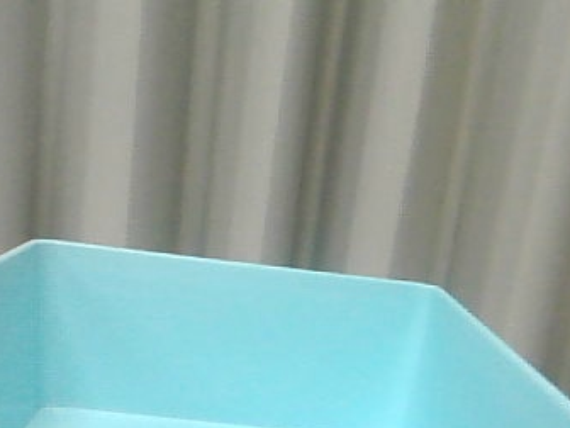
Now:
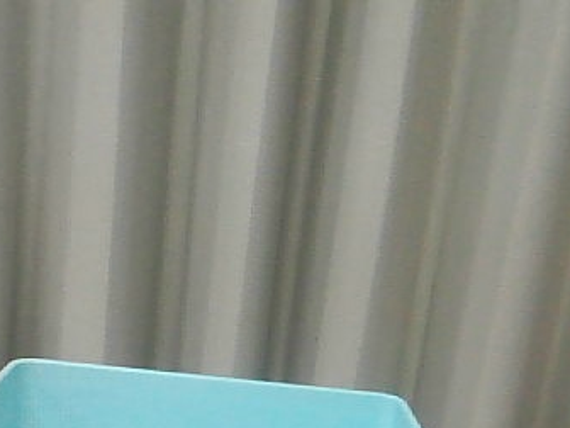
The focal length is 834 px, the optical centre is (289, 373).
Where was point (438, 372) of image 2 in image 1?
[471, 292]
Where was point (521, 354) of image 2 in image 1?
[559, 271]
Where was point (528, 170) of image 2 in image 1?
[569, 71]
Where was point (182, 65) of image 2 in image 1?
out of view
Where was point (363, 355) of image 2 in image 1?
[394, 271]
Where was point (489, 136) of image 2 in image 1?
[528, 38]
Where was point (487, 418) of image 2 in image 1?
[522, 339]
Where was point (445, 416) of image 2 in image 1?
hidden
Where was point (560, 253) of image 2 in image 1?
out of view
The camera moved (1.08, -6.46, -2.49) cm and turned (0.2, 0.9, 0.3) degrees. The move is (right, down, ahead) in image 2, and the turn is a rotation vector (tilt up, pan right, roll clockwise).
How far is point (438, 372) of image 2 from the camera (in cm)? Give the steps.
In image 1: (471, 292)
Lens distortion: small
Corrected for the turn = (471, 292) rotated by (-0.2, -0.9, -0.3) degrees = (457, 294)
Shift in y = 294 - 372 = -78 px
Pixels from centre = 294 - 373 = -79 px
Depth = (focal length * move down - pixels from centre * move ahead) / shift = (834 * (-6.46) - (-79) * (-2.49)) / (-78) = (-5387.64 - 196.71) / (-78) = -5584.35 / (-78) = 71.6 cm
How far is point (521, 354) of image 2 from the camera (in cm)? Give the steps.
In image 1: (559, 271)
Lens distortion: small
Corrected for the turn = (559, 271) rotated by (-0.2, -0.9, -0.3) degrees = (544, 273)
Shift in y = 273 - 354 = -81 px
Pixels from centre = 273 - 373 = -100 px
Depth = (focal length * move down - pixels from centre * move ahead) / shift = (834 * (-6.46) - (-100) * (-2.49)) / (-81) = (-5387.64 - 249) / (-81) = -5636.64 / (-81) = 69.6 cm
